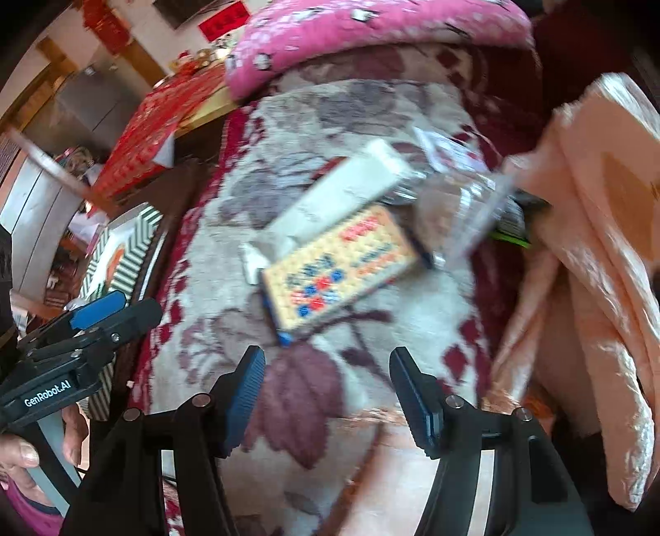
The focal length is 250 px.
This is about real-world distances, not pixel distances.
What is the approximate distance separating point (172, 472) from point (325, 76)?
22.46 inches

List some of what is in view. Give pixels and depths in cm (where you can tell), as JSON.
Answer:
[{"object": "long white pack", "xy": [342, 190], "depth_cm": 18.6}, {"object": "peach cloth", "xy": [598, 256]}, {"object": "clear bag", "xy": [466, 215]}]

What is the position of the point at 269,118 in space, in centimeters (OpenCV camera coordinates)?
(-9.0, -26.6, 33.5)

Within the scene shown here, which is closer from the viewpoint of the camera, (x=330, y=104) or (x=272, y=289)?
(x=272, y=289)

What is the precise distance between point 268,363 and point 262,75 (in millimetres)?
449

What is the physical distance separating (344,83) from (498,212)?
29.5 cm

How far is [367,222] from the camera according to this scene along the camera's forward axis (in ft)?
0.594

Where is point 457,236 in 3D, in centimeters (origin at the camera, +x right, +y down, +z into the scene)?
(7.9, -2.9, 13.6)

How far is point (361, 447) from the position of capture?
147 millimetres

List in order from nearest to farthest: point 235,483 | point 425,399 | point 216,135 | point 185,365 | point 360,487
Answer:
point 425,399
point 360,487
point 235,483
point 185,365
point 216,135

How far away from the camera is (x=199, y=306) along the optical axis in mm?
236

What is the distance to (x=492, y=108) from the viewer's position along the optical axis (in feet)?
0.705

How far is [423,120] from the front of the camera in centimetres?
25.5

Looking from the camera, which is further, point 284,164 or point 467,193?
point 284,164

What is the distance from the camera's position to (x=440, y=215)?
14.6 centimetres

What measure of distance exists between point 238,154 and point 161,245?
0.577 ft

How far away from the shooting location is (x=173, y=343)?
0.766ft

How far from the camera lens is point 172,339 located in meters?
0.237
